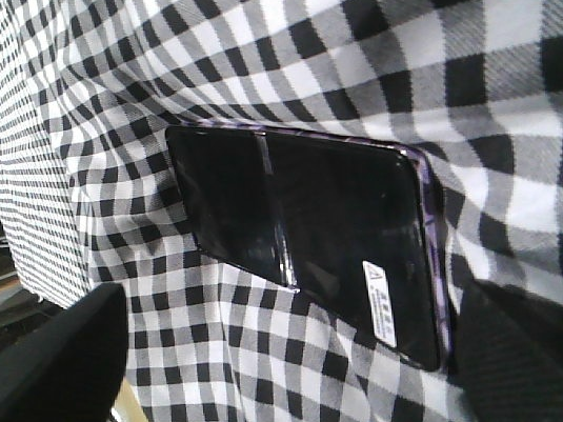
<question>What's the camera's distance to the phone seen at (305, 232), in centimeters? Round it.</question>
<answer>19 cm</answer>
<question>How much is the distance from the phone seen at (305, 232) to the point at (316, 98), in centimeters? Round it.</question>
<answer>6 cm</answer>
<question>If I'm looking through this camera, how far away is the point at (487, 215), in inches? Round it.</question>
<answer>5 in</answer>
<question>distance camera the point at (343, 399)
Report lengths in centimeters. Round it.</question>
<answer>20 cm</answer>
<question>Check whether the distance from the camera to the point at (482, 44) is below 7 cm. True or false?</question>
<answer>false</answer>
